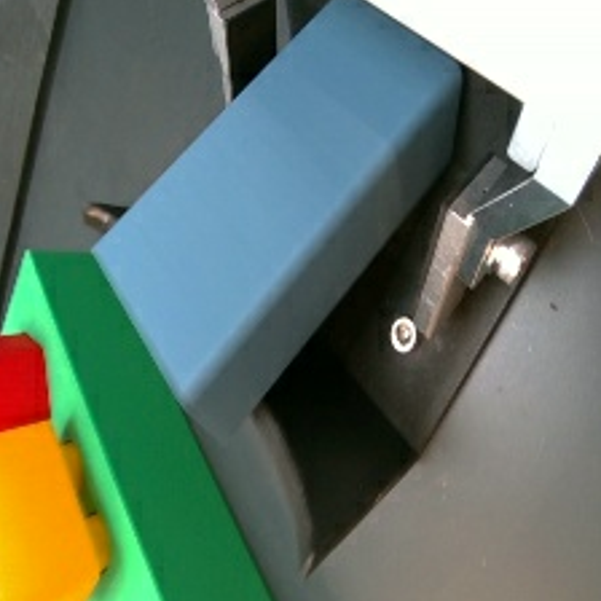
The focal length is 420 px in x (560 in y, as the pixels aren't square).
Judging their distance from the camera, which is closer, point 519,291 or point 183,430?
point 519,291

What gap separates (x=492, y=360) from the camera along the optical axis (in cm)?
14.3

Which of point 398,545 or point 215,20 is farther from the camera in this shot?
point 398,545

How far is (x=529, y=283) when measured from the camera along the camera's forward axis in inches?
5.34

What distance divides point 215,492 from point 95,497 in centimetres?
5.6

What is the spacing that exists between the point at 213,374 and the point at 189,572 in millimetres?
118

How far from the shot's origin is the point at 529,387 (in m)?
0.136

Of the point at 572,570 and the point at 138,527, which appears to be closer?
the point at 572,570

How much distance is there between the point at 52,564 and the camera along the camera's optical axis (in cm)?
16.7

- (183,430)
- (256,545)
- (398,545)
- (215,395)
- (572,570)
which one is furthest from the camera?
(183,430)

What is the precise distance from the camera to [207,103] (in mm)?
220

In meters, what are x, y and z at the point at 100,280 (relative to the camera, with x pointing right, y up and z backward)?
(-0.121, 0.009, -0.255)

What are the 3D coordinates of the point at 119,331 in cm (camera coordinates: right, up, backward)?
(-10.3, -1.3, -24.1)

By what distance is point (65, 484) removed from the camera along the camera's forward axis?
187 millimetres

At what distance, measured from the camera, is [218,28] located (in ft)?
0.449

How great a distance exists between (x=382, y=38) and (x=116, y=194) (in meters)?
0.205

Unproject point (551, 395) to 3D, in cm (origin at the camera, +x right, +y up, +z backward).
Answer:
(8.0, -2.3, -13.3)

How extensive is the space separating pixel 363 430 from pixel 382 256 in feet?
0.161

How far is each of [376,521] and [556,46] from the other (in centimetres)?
14.4

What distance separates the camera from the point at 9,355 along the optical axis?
214 millimetres

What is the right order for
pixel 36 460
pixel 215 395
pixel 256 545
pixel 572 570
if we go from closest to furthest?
pixel 215 395 < pixel 572 570 < pixel 36 460 < pixel 256 545

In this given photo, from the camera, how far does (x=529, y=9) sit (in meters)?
0.062
